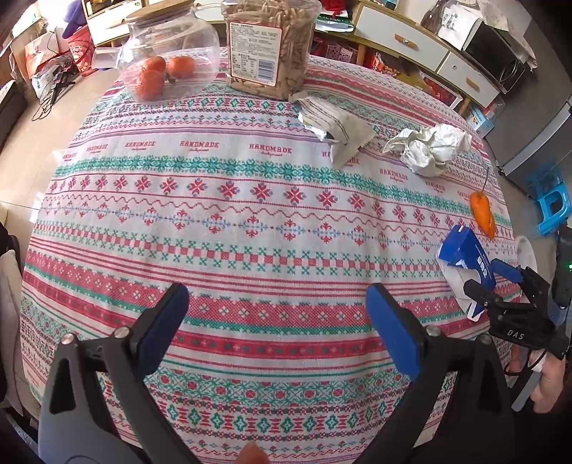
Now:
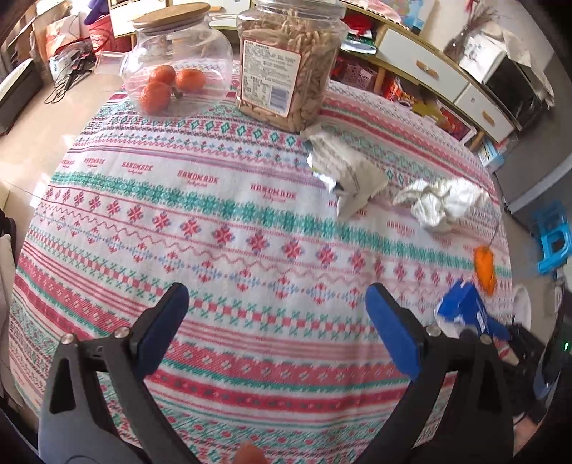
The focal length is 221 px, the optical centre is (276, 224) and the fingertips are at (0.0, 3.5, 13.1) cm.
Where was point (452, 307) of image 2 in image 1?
[453, 251]
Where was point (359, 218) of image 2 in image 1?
[352, 166]
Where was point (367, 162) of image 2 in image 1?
[353, 116]
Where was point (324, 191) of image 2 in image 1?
[317, 144]
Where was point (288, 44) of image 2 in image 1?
[269, 21]
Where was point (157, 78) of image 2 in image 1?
[150, 68]
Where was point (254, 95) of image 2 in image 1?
[243, 70]
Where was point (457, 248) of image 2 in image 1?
[452, 194]
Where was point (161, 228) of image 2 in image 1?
[169, 192]
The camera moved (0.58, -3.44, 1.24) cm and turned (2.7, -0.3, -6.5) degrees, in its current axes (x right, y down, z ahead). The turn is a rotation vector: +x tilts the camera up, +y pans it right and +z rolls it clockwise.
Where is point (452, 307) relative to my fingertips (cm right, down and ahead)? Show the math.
Match in image 1: (453, 251)
Lens distortion: too large to triangulate
Depth by eye ≈ 16.3 cm
Right of the camera ≈ 18.5 cm
Down from the camera ≈ 8.7 cm
From the fingertips = (right, down, depth) − fingertips = (18.5, 8.7, 16.3) − (0.0, 3.5, 13.1) = (18.5, 5.2, 3.2) cm
Would the fingertips close on that exact spot? no
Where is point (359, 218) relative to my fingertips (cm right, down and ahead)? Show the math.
Match in image 1: (352, 166)
Lens distortion: too large to triangulate
Depth by eye ≈ 19.5 cm
Right of the camera ≈ 7.7 cm
Down from the camera ≈ -0.5 cm
From the fingertips = (right, down, depth) − fingertips = (7.7, -0.5, 19.5) − (0.0, 3.5, 13.1) = (7.7, -4.0, 6.4) cm
Would the fingertips close on that exact spot? no
